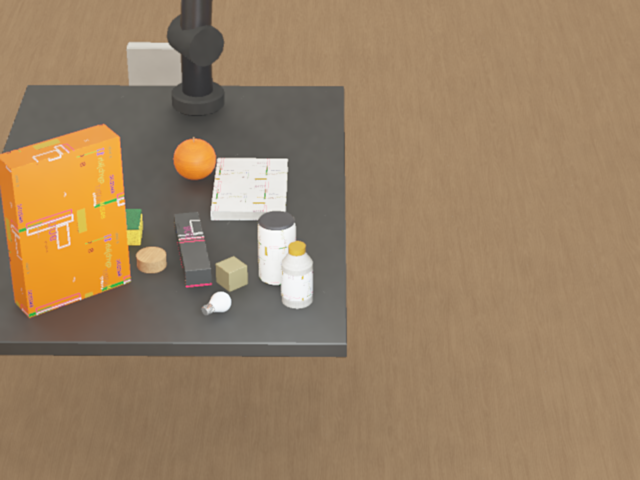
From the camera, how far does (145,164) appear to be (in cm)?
314.1

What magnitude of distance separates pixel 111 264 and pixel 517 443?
3.553ft

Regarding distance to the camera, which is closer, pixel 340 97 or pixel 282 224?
pixel 282 224

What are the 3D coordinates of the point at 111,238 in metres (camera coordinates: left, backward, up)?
(0.364, -2.709, 0.003)

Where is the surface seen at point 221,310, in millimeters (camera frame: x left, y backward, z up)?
(171, -2683, -122)

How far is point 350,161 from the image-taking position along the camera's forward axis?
4407 millimetres

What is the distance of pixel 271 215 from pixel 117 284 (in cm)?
30.2

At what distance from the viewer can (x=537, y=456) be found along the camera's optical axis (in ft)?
10.882

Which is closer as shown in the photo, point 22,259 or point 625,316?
point 22,259

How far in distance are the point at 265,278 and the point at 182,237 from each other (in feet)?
0.611

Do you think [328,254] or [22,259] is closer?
[22,259]

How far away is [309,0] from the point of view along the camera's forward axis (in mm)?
5370

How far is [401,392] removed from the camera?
3505mm

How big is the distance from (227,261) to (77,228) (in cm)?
27.8

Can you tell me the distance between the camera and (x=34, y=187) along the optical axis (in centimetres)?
256.8

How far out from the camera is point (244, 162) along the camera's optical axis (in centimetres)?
310.9

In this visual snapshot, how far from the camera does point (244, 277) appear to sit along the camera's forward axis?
9.055 ft
